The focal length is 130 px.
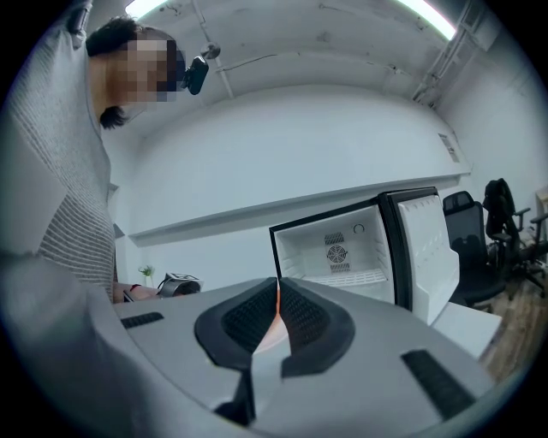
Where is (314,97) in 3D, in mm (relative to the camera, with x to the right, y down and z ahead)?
(463, -1456, 1224)

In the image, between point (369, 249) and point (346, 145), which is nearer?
point (369, 249)

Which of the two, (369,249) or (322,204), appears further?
(322,204)

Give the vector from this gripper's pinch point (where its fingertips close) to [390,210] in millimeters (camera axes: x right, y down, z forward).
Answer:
(303, -70, 169)

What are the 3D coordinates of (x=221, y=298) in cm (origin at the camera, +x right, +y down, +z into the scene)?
(-3.4, 5.1, 6.8)

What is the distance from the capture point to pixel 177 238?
1147 millimetres

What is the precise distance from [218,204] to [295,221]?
81.4 centimetres

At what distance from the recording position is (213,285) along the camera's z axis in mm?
1038

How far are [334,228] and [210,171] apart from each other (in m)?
1.160

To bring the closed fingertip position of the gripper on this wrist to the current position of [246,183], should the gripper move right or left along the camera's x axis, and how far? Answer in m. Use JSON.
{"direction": "left", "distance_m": 0.252}

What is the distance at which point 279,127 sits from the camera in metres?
1.152

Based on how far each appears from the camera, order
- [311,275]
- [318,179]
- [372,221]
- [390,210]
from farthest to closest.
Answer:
[318,179] → [311,275] → [372,221] → [390,210]

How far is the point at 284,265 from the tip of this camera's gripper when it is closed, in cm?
42.4

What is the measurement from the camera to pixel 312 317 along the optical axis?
65mm

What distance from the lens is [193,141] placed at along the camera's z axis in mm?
1231

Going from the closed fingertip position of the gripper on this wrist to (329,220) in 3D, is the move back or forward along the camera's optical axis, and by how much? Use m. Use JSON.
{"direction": "forward", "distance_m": 0.304}

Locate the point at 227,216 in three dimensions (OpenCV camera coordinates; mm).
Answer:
(-452, 3, 1139)

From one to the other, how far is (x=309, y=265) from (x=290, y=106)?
1.614 m

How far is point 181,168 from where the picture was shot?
3.826 ft

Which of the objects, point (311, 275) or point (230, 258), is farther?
point (230, 258)

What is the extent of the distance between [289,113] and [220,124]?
793 millimetres

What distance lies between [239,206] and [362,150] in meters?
1.269

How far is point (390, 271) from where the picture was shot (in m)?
0.286

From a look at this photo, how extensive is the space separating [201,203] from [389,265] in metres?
1.288

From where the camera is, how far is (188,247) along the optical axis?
1.121 meters

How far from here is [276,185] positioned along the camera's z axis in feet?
3.399

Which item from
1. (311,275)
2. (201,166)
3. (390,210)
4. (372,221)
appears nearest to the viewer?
(390,210)
